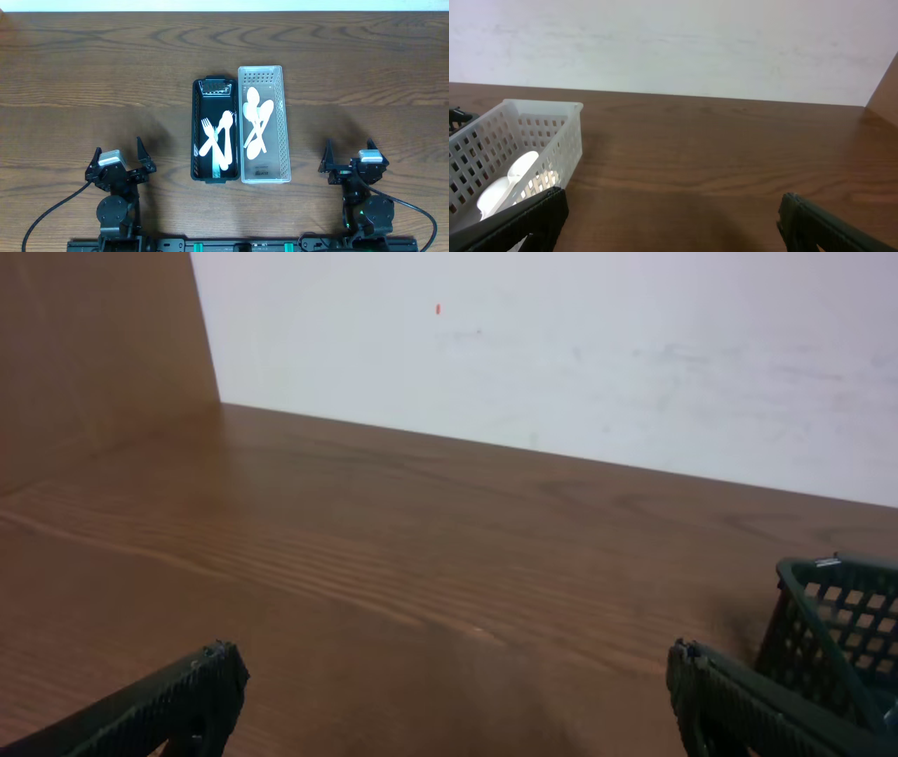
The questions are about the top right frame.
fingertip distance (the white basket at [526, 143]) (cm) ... 36.6
